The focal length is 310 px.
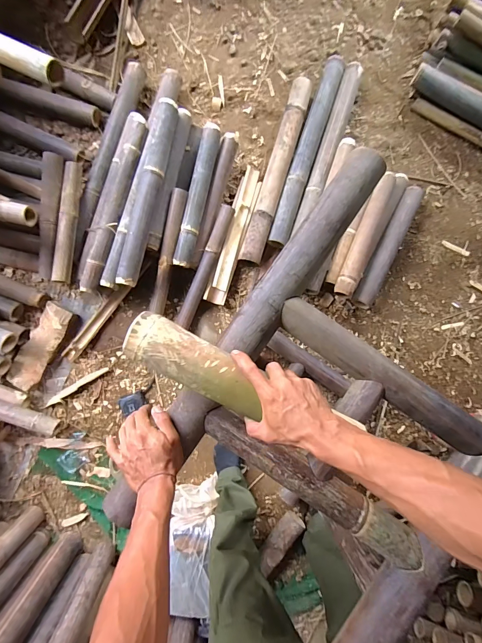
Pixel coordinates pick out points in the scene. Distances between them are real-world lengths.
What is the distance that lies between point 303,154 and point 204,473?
117.7 cm

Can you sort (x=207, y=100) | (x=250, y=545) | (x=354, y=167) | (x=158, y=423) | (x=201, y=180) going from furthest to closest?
(x=207, y=100)
(x=201, y=180)
(x=250, y=545)
(x=354, y=167)
(x=158, y=423)

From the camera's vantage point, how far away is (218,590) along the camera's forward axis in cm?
61.6

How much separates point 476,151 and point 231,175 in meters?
0.938

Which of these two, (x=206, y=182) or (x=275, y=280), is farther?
(x=206, y=182)

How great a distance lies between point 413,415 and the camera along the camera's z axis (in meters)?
0.520

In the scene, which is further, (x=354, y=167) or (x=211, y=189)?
(x=211, y=189)

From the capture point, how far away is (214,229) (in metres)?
1.057

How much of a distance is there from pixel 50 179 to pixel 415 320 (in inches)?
52.85

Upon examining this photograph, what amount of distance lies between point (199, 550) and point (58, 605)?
39.8 centimetres

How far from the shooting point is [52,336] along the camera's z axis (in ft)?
3.451

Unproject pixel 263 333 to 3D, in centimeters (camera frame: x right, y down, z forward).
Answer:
(3.7, 2.0, 51.1)

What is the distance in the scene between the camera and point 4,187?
989 millimetres

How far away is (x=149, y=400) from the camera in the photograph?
109.9 cm

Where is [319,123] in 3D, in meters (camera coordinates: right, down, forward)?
(0.281, -0.711, 1.131)

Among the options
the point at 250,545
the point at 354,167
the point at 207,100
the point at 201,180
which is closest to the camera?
the point at 354,167

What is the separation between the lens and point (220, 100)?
1172 millimetres

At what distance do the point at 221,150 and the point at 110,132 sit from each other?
38.4 centimetres

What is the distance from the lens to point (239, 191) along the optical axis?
114.2cm

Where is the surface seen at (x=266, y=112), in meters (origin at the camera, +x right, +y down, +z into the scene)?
(0.097, -0.796, 1.197)

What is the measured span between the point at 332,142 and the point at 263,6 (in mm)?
610

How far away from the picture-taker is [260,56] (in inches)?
46.63
